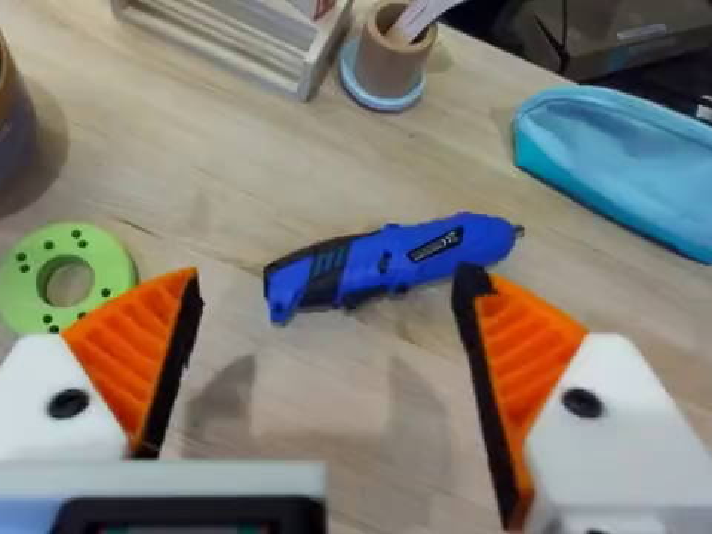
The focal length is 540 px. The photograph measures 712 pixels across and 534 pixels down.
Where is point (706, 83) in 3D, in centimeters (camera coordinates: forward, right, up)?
(190.2, 117.0, 61.6)

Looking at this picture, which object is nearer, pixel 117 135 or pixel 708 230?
pixel 117 135

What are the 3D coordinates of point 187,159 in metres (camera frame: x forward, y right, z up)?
(0.427, -0.136, 0.087)

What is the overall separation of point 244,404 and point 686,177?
1.280ft

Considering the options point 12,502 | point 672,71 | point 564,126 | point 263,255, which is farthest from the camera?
point 672,71

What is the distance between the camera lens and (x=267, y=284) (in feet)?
1.25

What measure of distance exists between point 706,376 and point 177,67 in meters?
0.52

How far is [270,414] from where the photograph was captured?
38.2 cm

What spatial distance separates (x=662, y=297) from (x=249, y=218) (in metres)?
0.36

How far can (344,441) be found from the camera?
388mm

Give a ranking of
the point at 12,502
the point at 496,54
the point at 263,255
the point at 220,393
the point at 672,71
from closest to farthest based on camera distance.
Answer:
the point at 12,502, the point at 220,393, the point at 263,255, the point at 496,54, the point at 672,71

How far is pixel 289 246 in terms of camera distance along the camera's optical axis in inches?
16.74

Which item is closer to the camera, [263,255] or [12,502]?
[12,502]

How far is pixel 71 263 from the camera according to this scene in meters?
0.37

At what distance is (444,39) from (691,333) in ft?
1.14

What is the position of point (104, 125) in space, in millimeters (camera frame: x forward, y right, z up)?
(419, -202, 114)

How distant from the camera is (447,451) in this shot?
1.326 feet

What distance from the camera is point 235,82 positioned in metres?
0.46

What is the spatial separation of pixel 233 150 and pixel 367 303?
166 mm

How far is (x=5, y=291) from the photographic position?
13.61 inches

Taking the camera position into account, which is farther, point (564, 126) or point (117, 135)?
point (564, 126)

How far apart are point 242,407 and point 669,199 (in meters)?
0.38

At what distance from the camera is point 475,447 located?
411mm
